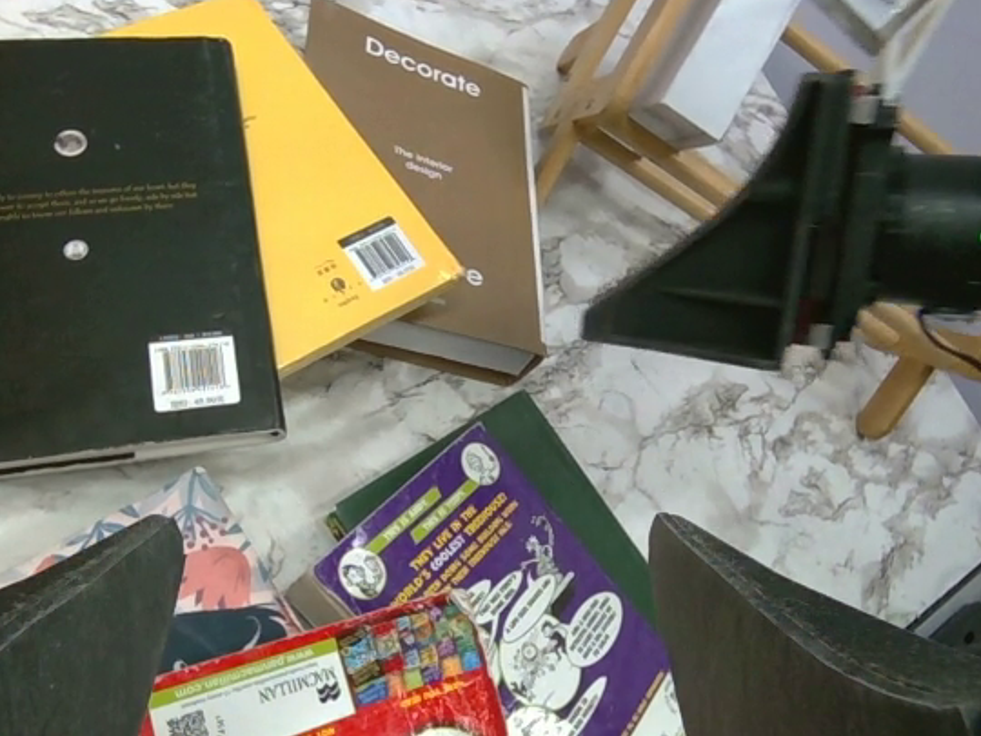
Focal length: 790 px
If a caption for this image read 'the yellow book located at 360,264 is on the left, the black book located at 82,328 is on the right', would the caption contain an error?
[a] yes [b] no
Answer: [a]
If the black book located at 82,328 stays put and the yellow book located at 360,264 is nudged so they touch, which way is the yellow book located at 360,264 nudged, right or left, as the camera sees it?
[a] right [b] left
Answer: [b]
